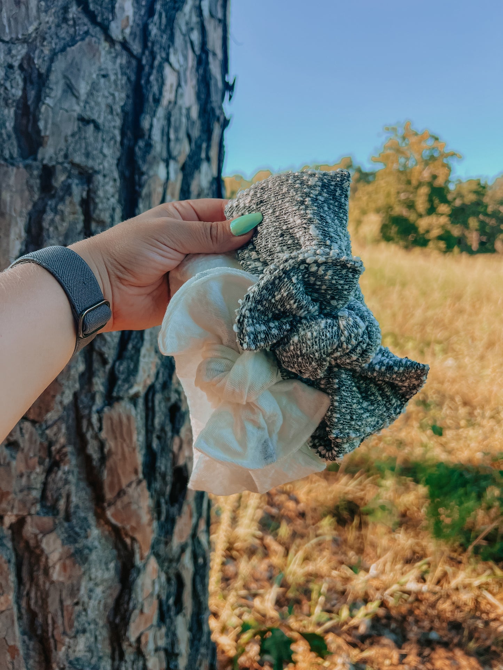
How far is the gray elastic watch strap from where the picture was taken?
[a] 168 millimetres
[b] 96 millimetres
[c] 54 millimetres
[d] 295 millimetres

[d]

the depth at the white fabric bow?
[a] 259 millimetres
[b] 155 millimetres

[a]

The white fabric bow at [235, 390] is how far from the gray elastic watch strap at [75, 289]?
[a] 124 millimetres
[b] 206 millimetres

[a]

